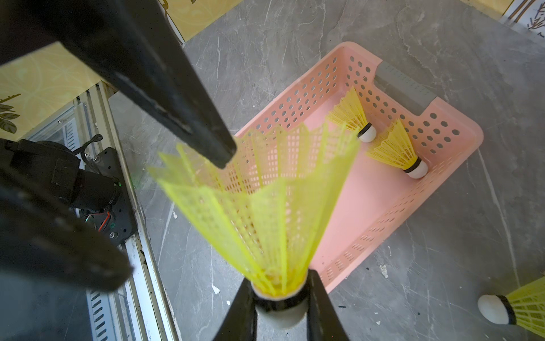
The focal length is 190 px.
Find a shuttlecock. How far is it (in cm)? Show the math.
Pixel: (347, 114)
Opposite edges: (339, 102), (376, 134)
Size in the image = sqrt((376 - 339)^2 + (134 - 102)^2) = 49 px
Physical size ≈ 7.8 cm
Depth = focal length * physical size / size in the image = 190 * 7.8 / 49 = 30.2 cm
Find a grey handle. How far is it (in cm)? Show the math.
Pixel: (400, 87)
Opposite edges: (376, 71), (427, 106)
Size in the image = sqrt((427 - 376)^2 + (106 - 71)^2) = 62 px
Physical size ≈ 7.8 cm
Depth = focal length * physical size / size in the image = 190 * 7.8 / 62 = 23.9 cm
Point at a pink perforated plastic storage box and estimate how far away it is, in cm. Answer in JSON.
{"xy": [381, 197], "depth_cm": 28.6}
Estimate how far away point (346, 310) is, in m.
0.255
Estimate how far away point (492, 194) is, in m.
0.262
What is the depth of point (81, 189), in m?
0.304
